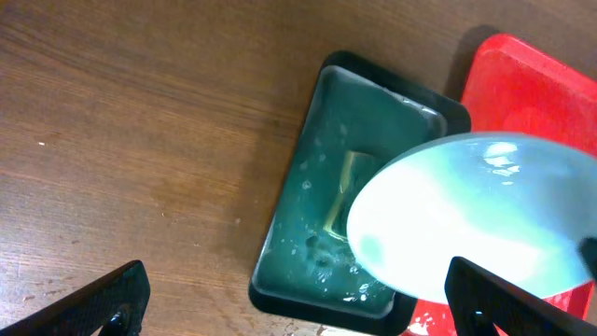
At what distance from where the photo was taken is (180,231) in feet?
1.012

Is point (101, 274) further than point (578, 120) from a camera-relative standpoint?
No

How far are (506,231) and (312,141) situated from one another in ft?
0.638

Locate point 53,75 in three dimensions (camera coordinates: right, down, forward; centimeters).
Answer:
(-22.6, -8.7, 27.6)

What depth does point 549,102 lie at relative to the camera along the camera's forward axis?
0.418 metres

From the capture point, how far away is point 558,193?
20.1cm

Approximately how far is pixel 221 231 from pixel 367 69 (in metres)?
0.233

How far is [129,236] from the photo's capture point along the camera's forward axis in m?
0.297

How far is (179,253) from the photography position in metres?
0.309

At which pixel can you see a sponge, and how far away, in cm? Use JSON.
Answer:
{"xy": [345, 190], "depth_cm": 33.9}

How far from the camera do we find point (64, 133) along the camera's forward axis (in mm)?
280

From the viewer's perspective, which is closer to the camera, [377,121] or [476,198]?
[476,198]

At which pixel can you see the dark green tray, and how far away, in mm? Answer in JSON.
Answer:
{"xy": [308, 244], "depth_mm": 338}

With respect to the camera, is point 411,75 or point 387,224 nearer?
point 387,224

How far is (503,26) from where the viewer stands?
399 millimetres

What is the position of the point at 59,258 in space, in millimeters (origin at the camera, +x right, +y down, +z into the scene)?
(-226, 84, 283)

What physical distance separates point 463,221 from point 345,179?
0.437 feet

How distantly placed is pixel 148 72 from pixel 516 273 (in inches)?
14.72

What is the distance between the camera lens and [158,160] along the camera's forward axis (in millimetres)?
301
